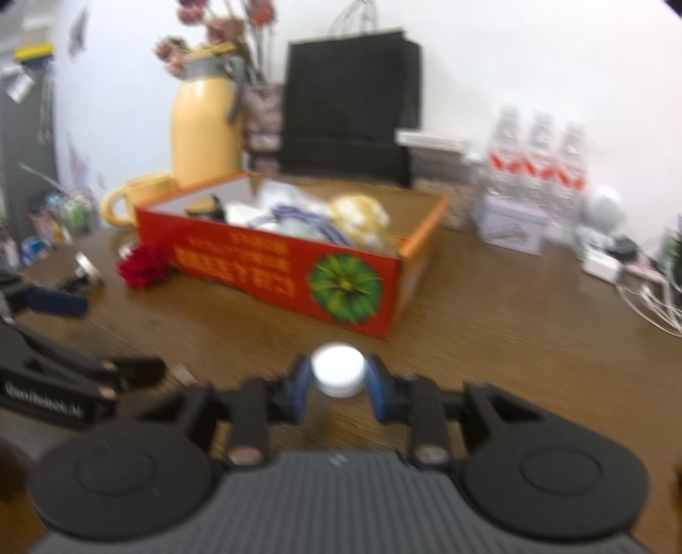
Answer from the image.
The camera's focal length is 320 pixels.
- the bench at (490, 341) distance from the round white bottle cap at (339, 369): 15.9 cm
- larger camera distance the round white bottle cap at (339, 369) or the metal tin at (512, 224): the metal tin
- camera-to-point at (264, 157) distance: 61.3 cm
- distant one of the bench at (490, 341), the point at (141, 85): the point at (141, 85)
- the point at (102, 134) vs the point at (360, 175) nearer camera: the point at (360, 175)
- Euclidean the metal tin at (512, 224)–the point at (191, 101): 56.3 cm
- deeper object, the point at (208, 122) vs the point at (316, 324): the point at (208, 122)
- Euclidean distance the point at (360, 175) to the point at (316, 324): 35.6 cm
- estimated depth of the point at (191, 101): 44.2 cm
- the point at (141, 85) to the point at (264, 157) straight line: 81.8 cm
